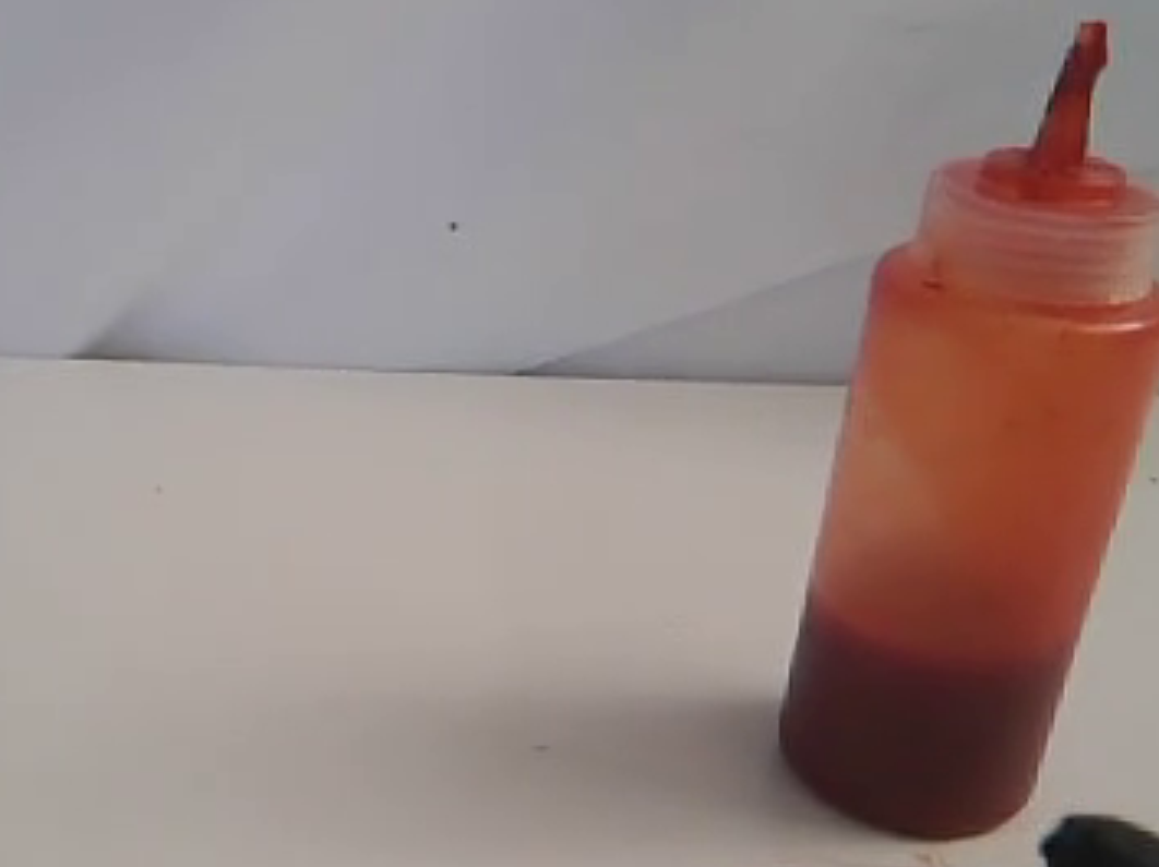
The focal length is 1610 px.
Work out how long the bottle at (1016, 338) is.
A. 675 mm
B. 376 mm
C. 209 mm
C
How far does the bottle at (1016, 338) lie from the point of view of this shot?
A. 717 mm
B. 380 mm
B
